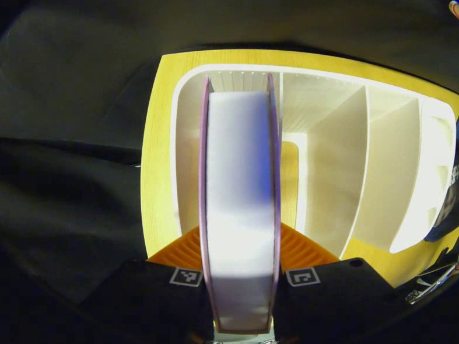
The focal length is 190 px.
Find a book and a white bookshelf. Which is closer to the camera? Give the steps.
Book: at (239, 206), depth ≈ 9.0 cm
White bookshelf: at (382, 165), depth ≈ 24.1 cm
Depths: 9.0 < 24.1
Answer: book
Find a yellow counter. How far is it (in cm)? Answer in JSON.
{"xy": [156, 165], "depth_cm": 33.6}
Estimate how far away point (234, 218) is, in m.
0.088
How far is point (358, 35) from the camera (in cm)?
22.6
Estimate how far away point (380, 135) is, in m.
0.246
